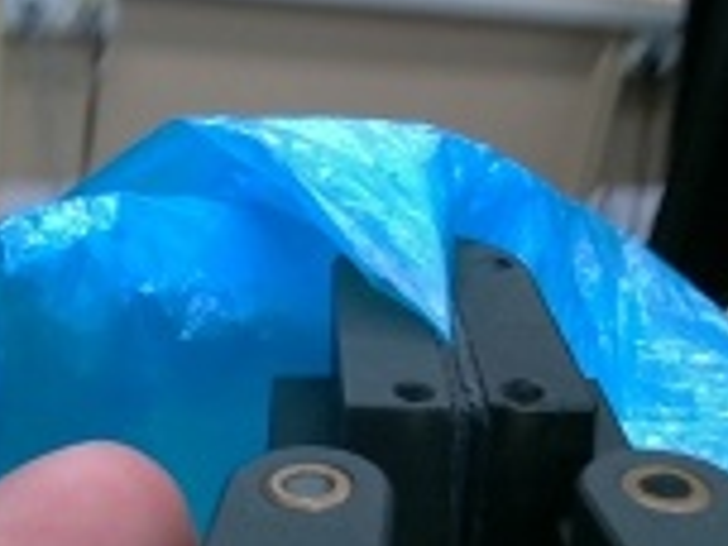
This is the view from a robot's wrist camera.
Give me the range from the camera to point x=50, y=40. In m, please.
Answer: about 1.57m
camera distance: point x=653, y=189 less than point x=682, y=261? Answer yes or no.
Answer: no
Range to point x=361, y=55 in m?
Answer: about 1.82m
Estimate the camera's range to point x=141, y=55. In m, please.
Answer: about 1.64m
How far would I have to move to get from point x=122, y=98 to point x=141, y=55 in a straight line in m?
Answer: about 0.08m
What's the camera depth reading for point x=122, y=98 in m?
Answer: about 1.66m
